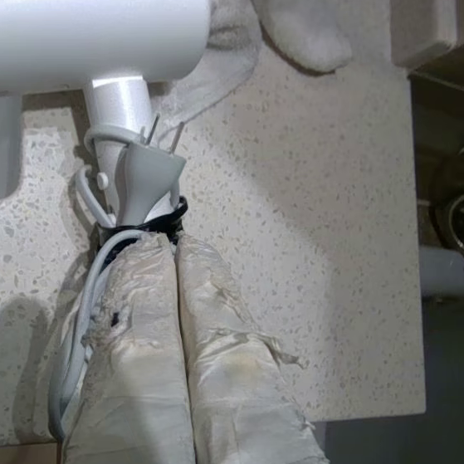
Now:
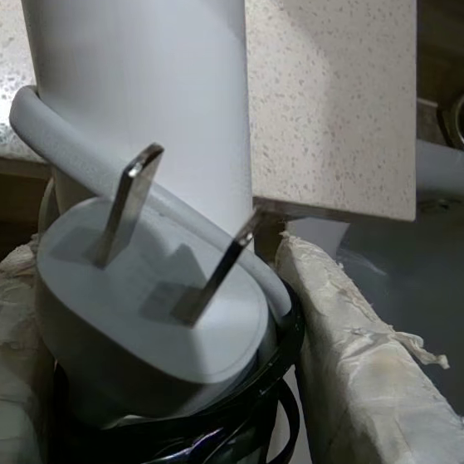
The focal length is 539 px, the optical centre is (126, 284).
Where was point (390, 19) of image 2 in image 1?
[389, 196]
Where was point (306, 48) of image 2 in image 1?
[304, 249]
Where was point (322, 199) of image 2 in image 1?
[327, 413]
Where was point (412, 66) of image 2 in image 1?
[413, 243]
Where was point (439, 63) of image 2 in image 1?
[430, 165]
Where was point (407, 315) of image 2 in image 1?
hidden
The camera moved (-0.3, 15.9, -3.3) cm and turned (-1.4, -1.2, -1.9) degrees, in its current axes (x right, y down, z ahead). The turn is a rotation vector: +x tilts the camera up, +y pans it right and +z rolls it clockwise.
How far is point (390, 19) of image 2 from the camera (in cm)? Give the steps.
In image 1: (389, 196)
Lens distortion: small
Corrected for the turn = (389, 196) rotated by (1.4, 1.2, 1.9) degrees = (407, 191)
Shift in y = 191 − 19 = 172 px
Pixels from centre = 191 − 284 = -93 px
Depth = (focal length × move down − pixels from centre × move ahead) / shift = (539 × 15.9 − (-93) × (-3.3)) / 172 = (8570.1 − 306.9) / 172 = 8263.2 / 172 = 48.0 cm
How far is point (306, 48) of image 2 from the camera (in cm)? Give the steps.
In image 1: (304, 249)
Lens distortion: small
Corrected for the turn = (304, 249) rotated by (1.4, 1.2, 1.9) degrees = (318, 242)
Shift in y = 242 − 48 = 194 px
Pixels from centre = 242 − 284 = -42 px
Depth = (focal length × move down − pixels from centre × move ahead) / shift = (539 × 15.9 − (-42) × (-3.3)) / 194 = (8570.1 − 138.6) / 194 = 8431.5 / 194 = 43.5 cm
